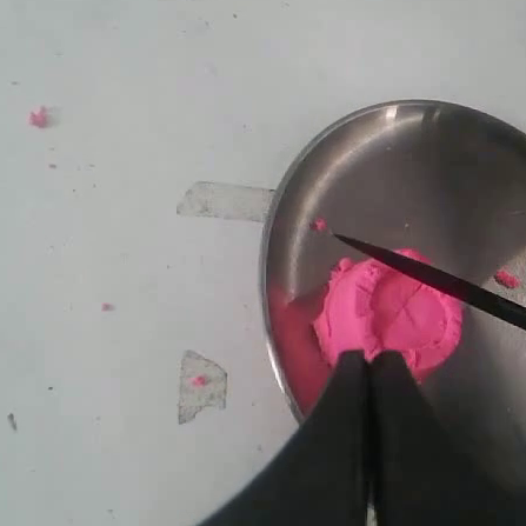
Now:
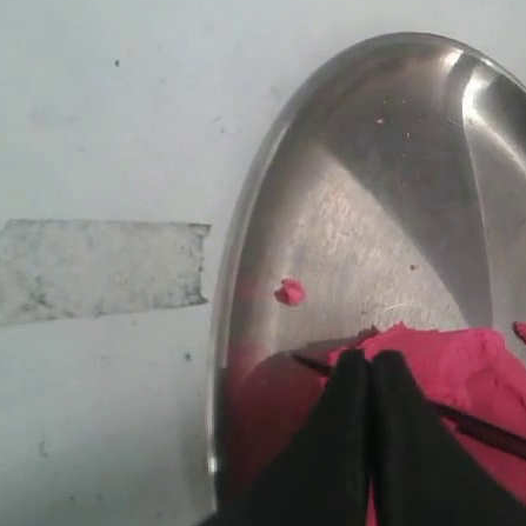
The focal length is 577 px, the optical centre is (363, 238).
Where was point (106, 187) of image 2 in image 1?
[234, 172]
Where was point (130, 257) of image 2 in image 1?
[242, 199]
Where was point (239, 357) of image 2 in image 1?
[285, 242]
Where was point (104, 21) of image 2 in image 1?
[240, 110]
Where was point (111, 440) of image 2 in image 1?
[227, 264]
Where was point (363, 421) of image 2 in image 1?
on the gripper
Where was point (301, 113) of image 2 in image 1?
[325, 140]
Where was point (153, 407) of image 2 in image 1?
[246, 257]
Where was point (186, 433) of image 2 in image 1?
[259, 270]
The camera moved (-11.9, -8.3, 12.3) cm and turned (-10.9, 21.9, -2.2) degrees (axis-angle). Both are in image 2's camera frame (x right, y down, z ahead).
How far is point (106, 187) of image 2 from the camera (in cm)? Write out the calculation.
Same point in image 1: (234, 172)
Lens distortion: small
Without the rotation = (234, 172) rotated by (10.9, -21.9, 2.2) degrees = (-42, 20)
Shift in y = 20 - 187 = -167 px
Pixels from centre = 20 - 238 = -218 px
Depth = (focal length · move down - pixels from centre · move ahead) / shift = (577 · (-8.3) - (-218) · 12.3) / (-167) = (-4789.1 - (-2681.4)) / (-167) = -2107.7 / (-167) = 12.6 cm
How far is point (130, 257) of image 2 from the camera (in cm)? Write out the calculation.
Same point in image 1: (242, 199)
Lens distortion: small
Without the rotation = (242, 199) rotated by (10.9, -21.9, 2.2) degrees = (-29, 56)
Shift in y = 56 - 257 = -201 px
Pixels from centre = 56 - 238 = -182 px
Depth = (focal length · move down - pixels from centre · move ahead) / shift = (577 · (-8.3) - (-182) · 12.3) / (-201) = (-4789.1 - (-2238.6)) / (-201) = -2550.5 / (-201) = 12.7 cm
